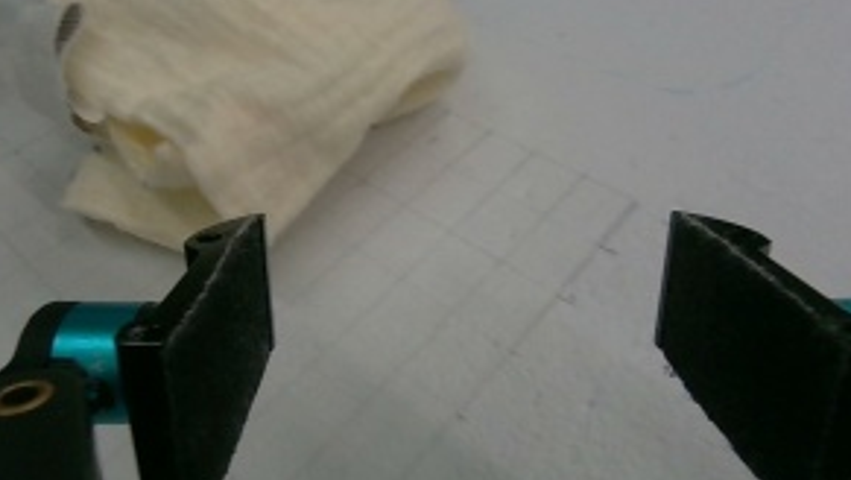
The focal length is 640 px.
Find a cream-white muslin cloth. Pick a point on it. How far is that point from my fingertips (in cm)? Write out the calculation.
Where the fingertips would meet: at (450, 270), depth: about 11.2 cm
Cream-white muslin cloth: at (247, 51), depth: about 17.7 cm
Forward = object depth - fingertip depth = 17.7 - 11.2 = 6.5 cm
Right of the fingertips: about -5.1 cm
Down from the fingertips: about -5.7 cm
Distance = sqrt(forward^2 + right^2 + down^2) = sqrt(6.5^2 + (-5.1)^2 + (-5.7)^2) = 10.0 cm
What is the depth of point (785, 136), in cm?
22.3
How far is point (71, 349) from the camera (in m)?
0.072
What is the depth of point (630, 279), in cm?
18.6
